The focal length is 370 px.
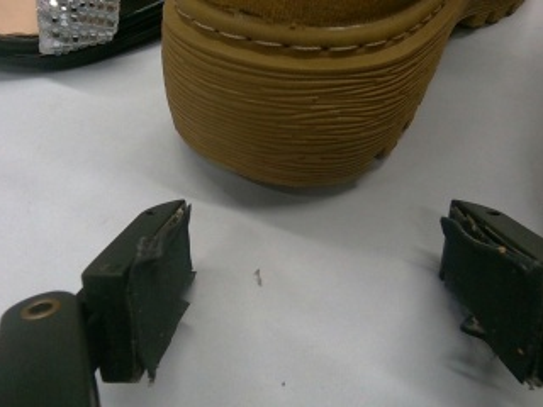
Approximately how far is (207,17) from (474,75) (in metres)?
0.13

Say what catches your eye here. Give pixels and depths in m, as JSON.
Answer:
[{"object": "tan boot", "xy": [299, 109], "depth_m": 0.093}]

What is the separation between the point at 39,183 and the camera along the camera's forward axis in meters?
0.13

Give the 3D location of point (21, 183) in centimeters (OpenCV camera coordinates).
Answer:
(-8.8, -0.7, 13.1)

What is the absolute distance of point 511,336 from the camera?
0.221ft

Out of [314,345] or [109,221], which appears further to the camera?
[109,221]

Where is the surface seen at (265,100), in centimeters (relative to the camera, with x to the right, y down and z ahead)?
(-0.1, -2.6, 9.3)

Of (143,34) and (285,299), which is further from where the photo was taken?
(143,34)

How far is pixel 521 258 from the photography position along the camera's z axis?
6.5cm

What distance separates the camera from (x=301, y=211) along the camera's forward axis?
121mm

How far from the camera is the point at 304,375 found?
0.297ft

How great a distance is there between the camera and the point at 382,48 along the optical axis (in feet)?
0.30

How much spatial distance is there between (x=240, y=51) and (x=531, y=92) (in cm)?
13.7

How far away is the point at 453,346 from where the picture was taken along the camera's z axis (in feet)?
0.31

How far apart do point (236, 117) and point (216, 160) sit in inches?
0.72

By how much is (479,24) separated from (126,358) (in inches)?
8.47

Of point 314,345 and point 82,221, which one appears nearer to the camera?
point 314,345

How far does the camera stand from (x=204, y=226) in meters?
0.12
